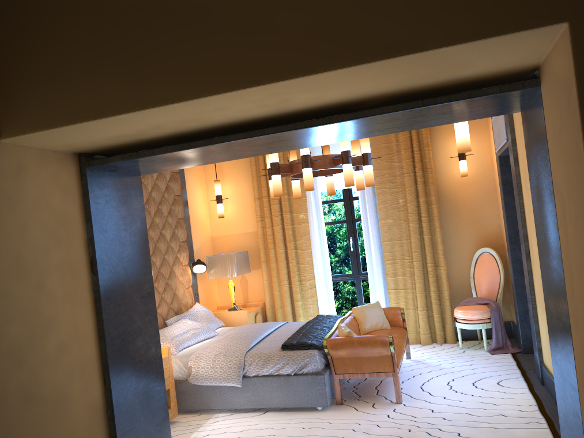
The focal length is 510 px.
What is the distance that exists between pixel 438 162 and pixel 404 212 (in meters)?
0.77

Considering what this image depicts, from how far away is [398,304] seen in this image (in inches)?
257

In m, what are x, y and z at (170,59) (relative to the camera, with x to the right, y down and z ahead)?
(-0.52, -0.69, 2.22)

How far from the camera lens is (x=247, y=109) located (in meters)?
2.46

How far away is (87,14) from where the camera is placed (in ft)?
7.66

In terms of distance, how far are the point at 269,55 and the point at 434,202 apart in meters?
4.67

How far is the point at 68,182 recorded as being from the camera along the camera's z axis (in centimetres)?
290

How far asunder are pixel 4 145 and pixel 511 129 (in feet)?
13.0

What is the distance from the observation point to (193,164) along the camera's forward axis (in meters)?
3.33

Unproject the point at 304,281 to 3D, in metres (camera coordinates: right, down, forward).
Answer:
(0.17, 0.84, 6.87)

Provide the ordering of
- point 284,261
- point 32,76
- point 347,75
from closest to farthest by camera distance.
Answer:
point 347,75
point 32,76
point 284,261

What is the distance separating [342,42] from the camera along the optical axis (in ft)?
6.60

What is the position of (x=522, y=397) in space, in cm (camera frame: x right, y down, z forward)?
(191, 148, 421)

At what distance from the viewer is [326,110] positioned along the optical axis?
268 cm

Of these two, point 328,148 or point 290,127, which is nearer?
point 290,127

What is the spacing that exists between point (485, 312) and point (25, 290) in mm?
4799

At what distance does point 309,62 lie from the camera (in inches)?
80.6

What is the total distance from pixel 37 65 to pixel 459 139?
8.09ft

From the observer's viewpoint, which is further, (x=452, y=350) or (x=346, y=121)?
(x=452, y=350)

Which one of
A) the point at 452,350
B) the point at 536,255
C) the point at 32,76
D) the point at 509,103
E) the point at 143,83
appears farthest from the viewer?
the point at 452,350

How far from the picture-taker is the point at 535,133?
2542 mm

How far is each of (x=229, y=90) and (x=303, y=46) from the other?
354mm

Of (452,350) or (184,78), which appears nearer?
(184,78)
